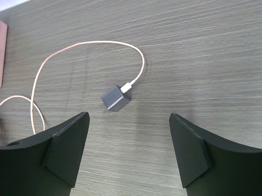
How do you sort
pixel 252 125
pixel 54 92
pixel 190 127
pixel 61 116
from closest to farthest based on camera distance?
pixel 190 127 → pixel 252 125 → pixel 61 116 → pixel 54 92

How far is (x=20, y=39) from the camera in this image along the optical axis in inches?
16.94

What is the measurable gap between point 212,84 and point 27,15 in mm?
504

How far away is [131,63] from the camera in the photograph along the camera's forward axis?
27.9 cm

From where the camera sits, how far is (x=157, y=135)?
0.235 meters

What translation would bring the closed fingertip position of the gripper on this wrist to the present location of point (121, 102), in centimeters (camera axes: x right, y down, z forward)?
(-1.3, -1.0, 10.2)

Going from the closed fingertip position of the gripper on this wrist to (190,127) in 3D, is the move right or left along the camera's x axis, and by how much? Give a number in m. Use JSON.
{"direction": "right", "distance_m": 0.042}

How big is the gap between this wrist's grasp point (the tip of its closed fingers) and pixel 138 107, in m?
0.108

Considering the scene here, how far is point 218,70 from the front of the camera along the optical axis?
22.2 centimetres

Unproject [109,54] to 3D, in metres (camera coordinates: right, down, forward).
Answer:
(-0.042, -0.082, 0.302)

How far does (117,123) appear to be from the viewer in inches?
10.43

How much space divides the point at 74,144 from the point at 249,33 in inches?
10.10

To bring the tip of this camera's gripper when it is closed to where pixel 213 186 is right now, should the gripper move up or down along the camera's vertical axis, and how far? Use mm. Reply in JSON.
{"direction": "down", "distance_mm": 23}

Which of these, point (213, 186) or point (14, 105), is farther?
point (14, 105)

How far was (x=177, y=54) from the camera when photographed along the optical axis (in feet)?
0.822

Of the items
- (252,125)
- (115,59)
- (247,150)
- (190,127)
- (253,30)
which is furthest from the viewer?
(115,59)

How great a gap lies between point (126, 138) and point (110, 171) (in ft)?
0.191

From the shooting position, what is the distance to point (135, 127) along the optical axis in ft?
0.824

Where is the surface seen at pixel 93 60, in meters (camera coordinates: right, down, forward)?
(-0.075, -0.073, 0.314)

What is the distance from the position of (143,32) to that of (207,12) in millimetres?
104

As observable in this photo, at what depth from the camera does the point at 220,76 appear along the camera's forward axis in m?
0.219

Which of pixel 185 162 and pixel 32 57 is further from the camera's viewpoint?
pixel 32 57

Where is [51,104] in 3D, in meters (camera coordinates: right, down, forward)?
(-0.168, 0.015, 0.334)

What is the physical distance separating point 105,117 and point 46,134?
0.610 feet

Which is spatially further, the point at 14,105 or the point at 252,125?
the point at 14,105

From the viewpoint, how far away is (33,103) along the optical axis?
352mm

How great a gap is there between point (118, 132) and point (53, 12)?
0.348m
